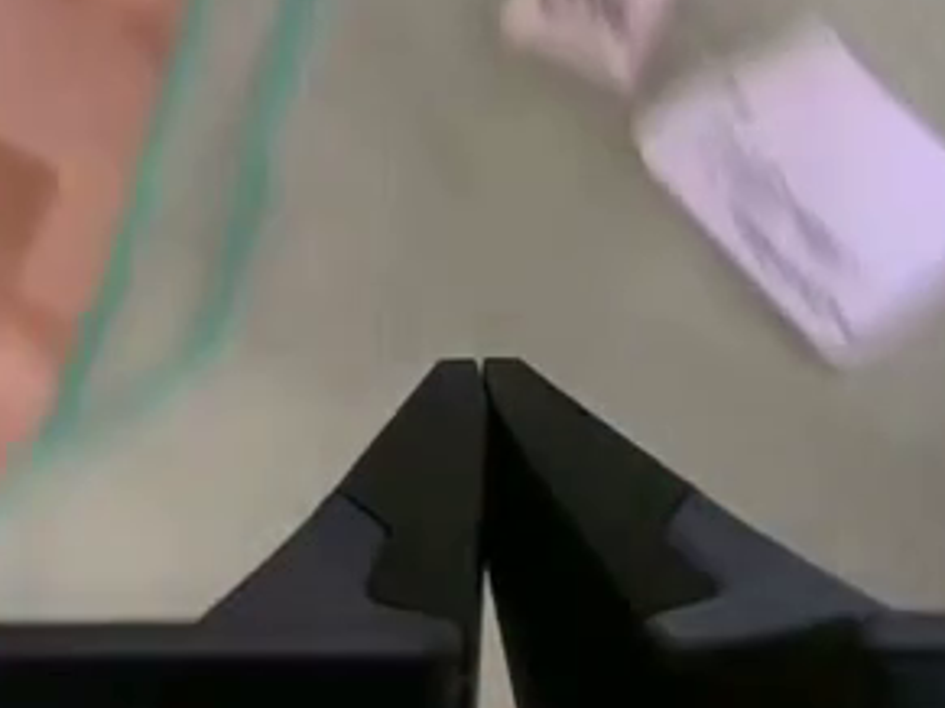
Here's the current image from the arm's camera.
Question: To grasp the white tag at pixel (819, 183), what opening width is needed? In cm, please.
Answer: 5.4

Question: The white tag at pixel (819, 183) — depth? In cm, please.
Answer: 18.6

